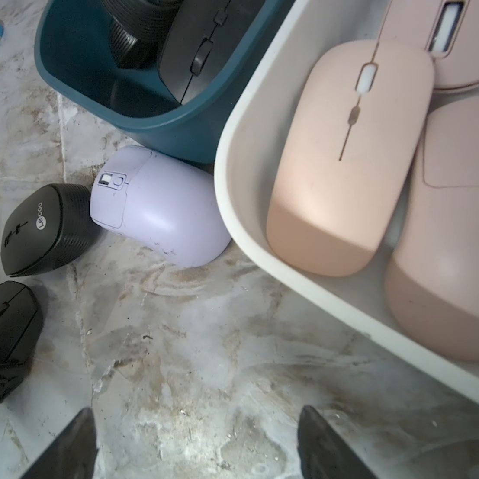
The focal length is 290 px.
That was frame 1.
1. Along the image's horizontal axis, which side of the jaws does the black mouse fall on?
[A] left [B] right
[A]
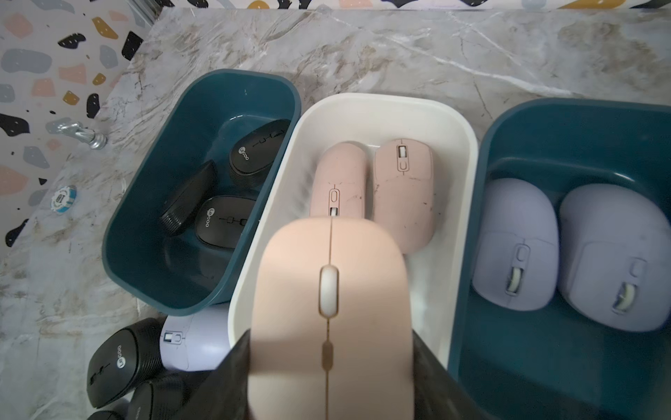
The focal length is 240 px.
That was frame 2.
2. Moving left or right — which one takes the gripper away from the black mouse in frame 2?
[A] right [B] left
[A]
